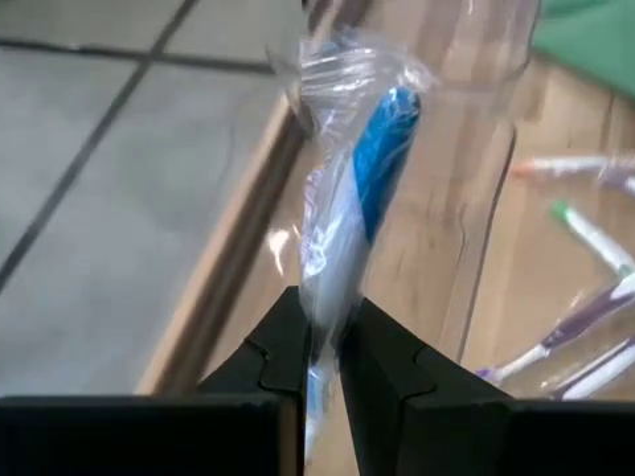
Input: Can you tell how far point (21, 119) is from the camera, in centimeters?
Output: Roughly 202.8 cm
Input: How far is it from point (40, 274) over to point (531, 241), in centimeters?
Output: Roughly 172.8 cm
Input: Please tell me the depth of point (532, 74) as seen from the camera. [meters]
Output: Roughly 0.387 m
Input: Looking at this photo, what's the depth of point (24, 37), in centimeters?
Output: Roughly 238.5 cm
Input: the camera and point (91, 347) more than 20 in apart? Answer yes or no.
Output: Yes
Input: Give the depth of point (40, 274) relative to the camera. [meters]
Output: Roughly 1.545 m
